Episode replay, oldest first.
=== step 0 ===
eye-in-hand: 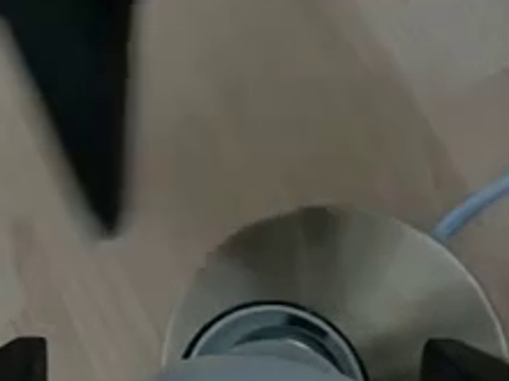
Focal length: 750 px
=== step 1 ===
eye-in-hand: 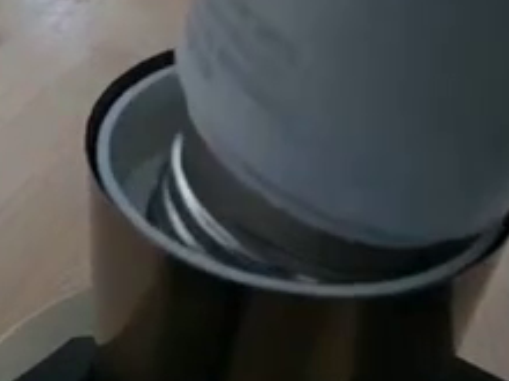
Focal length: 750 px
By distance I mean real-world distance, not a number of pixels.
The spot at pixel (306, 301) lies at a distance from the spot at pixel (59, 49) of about 0.207 m.
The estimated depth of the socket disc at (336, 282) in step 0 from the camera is 0.228 m.
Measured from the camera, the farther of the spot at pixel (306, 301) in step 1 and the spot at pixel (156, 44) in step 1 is the spot at pixel (156, 44) in step 1.
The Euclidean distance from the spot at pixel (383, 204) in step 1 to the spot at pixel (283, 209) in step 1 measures 0.008 m.
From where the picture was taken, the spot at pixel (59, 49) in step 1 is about 0.248 m away.
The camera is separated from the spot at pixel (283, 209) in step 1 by 0.064 m.
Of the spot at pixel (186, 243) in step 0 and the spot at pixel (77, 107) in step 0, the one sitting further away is the spot at pixel (186, 243) in step 0.
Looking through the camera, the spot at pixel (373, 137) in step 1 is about 0.058 m away.
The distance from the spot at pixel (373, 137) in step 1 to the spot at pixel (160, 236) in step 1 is 0.020 m.
